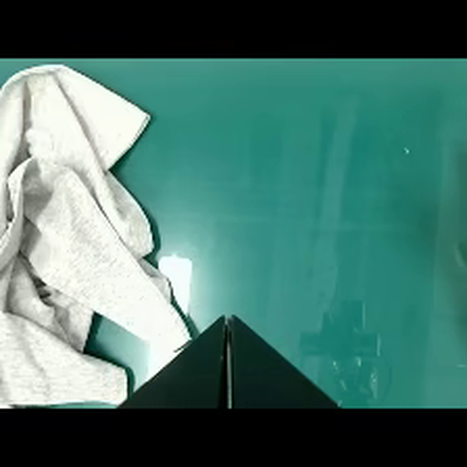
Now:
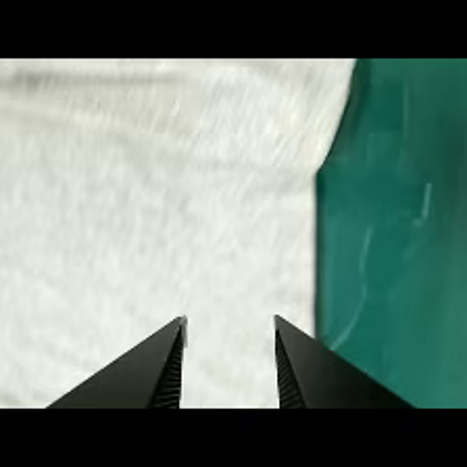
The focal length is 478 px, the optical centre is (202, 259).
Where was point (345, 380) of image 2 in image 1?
on the gripper
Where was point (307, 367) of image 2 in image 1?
on the gripper
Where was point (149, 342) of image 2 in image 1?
on the gripper
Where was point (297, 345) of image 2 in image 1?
on the gripper
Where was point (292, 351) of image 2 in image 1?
on the gripper
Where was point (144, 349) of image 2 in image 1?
on the gripper
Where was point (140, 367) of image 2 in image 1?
on the gripper
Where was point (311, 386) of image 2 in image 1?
on the gripper
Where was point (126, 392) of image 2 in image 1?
on the gripper
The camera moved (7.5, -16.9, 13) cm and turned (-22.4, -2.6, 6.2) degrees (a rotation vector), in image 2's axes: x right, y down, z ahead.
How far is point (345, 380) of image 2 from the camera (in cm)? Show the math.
Match in image 1: it moves with the camera, so can't triangulate
Estimated depth ≈ 12.0 cm
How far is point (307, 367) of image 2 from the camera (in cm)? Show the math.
Match in image 1: it moves with the camera, so can't triangulate
Estimated depth ≈ 13.6 cm
